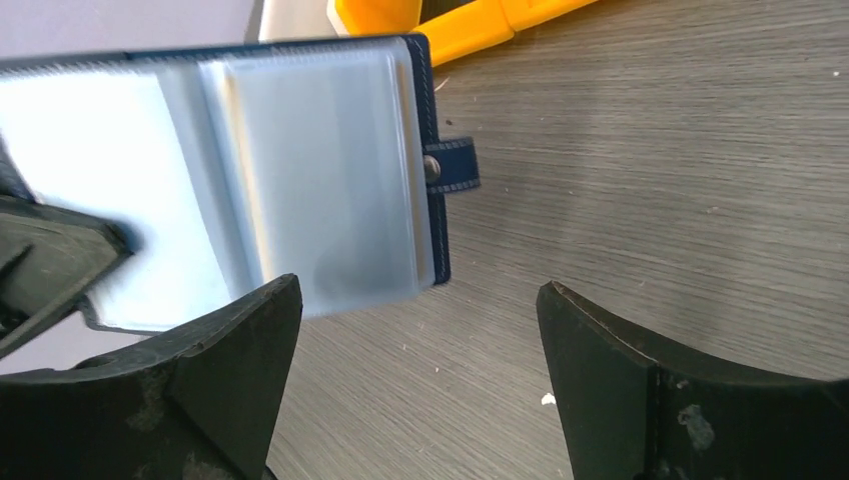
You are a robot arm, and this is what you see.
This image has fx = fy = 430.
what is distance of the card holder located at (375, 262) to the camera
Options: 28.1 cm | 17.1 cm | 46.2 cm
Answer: 17.1 cm
